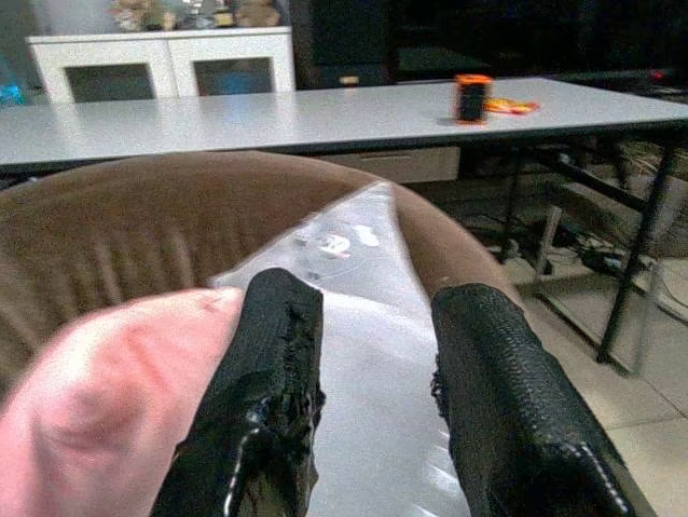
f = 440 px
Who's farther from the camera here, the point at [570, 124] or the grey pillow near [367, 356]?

The point at [570, 124].

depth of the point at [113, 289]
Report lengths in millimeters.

~603 millimeters.

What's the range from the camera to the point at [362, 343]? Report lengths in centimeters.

~35.9 centimeters.

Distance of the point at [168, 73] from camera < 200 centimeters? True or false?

True.

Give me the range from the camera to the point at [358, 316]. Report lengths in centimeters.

~37.6 centimeters.

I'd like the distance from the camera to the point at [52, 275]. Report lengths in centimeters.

~57.5 centimeters.

